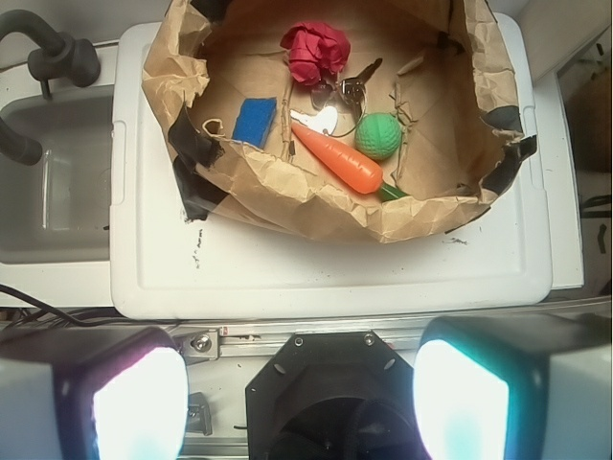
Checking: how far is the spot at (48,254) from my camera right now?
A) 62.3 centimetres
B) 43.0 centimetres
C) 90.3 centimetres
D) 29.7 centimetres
D
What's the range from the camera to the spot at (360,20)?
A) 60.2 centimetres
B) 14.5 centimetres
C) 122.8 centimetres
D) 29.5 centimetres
D
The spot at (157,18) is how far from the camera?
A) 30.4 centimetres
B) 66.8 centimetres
A
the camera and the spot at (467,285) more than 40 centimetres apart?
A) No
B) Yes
A
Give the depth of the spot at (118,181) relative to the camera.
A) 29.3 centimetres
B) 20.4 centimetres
A
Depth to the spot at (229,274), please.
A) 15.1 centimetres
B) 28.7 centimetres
B
